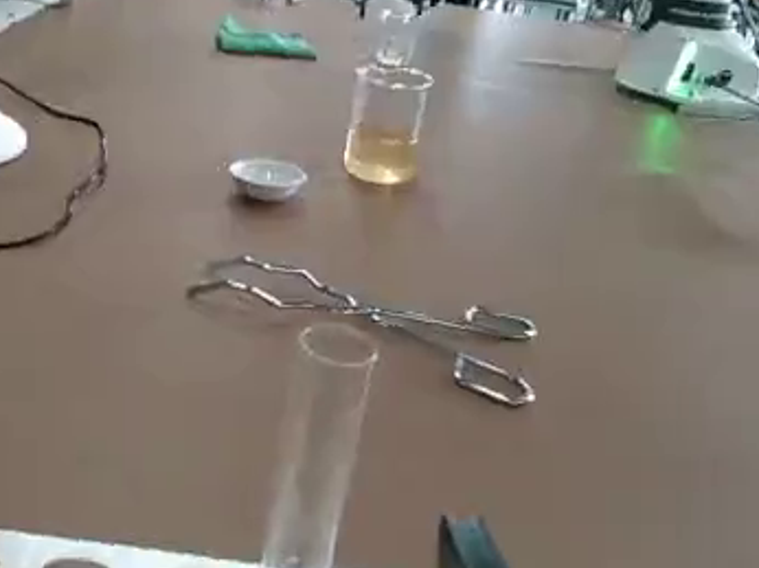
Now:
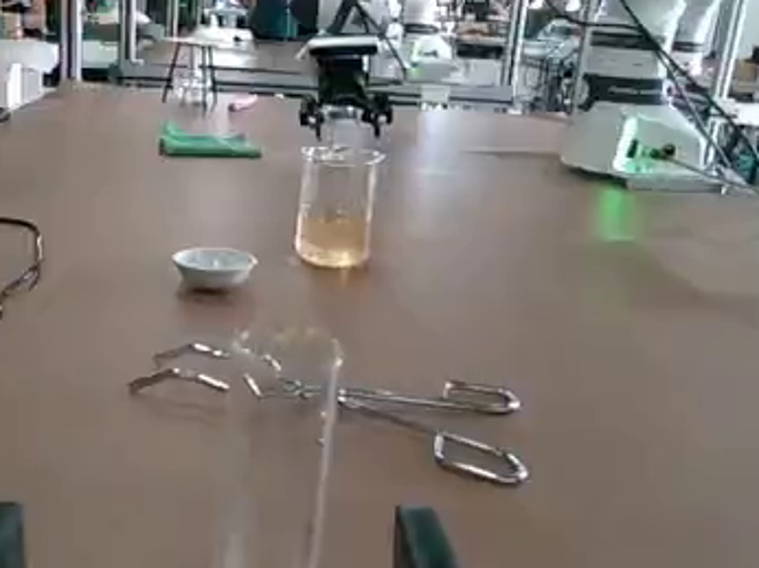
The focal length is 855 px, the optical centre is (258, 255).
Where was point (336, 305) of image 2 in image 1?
[378, 222]
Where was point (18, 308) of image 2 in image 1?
[86, 209]
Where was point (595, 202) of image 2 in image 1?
[641, 129]
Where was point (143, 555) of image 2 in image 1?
[197, 445]
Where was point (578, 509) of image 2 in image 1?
[574, 432]
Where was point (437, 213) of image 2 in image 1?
[483, 131]
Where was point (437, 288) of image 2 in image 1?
[474, 211]
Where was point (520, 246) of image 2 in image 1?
[560, 172]
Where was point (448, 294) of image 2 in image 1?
[484, 219]
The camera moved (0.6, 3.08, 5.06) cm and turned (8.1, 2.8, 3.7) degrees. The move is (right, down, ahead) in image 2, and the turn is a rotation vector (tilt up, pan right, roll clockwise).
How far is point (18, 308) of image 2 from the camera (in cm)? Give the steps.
Same point in image 1: (86, 209)
Lens distortion: small
With the camera's turn undone = (86, 209) rotated by (-8.1, -2.8, -3.7) degrees = (43, 343)
Parallax in y = 343 − 308 = 35 px
Pixels from centre = 343 − 255 = 88 px
Depth = (focal length × move down − pixels from centre × move ahead) / parallax = (855 × 3.08 − 88 × 5.06) / 35 = (2633.4 − 445.28) / 35 = 2188.12 / 35 = 62.5 cm
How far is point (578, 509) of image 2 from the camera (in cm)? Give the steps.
Same point in image 1: (574, 432)
Lens distortion: small
With the camera's turn undone = (574, 432) rotated by (-8.1, -2.8, -3.7) degrees = (553, 538)
Parallax in y = 538 − 509 = 29 px
Pixels from centre = 538 − 255 = 283 px
Depth = (focal length × move down − pixels from centre × move ahead) / parallax = (855 × 3.08 − 283 × 5.06) / 29 = (2633.4 − 1431.98) / 29 = 1201.42 / 29 = 41.4 cm
